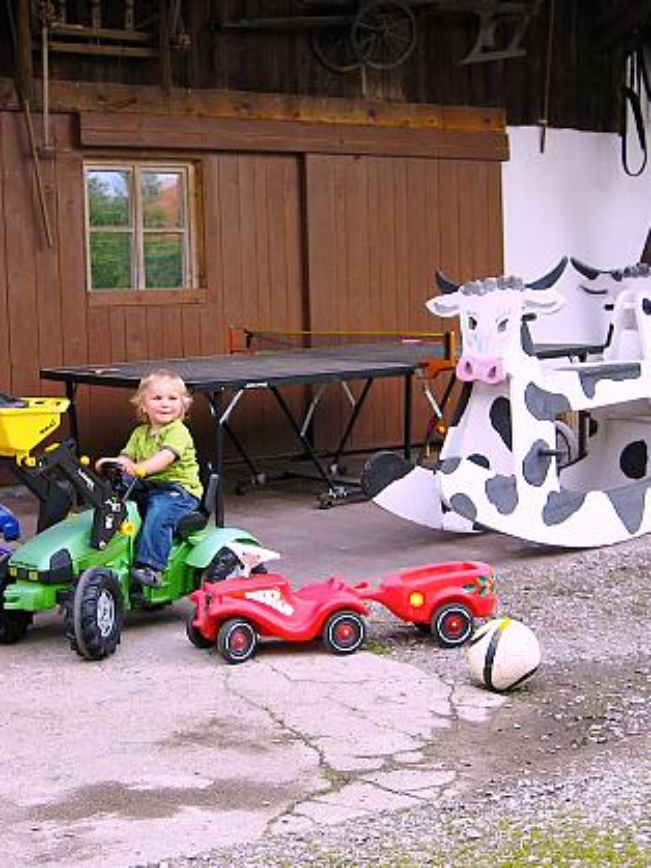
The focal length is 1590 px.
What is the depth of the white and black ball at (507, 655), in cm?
561.3
